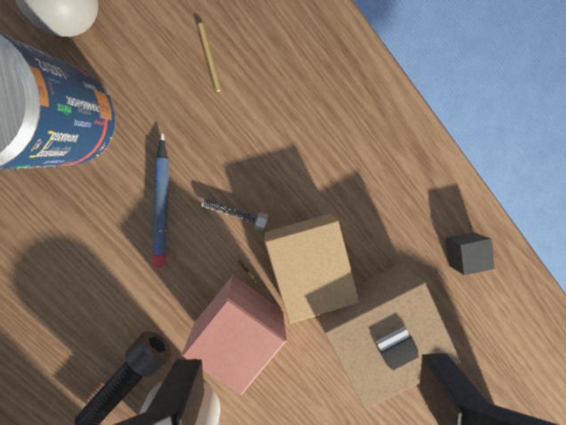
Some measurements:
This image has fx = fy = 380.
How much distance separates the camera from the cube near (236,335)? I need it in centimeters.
Approximately 27.5 cm

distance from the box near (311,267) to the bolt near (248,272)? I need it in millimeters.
Approximately 60 mm

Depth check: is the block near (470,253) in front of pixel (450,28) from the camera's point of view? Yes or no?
Yes

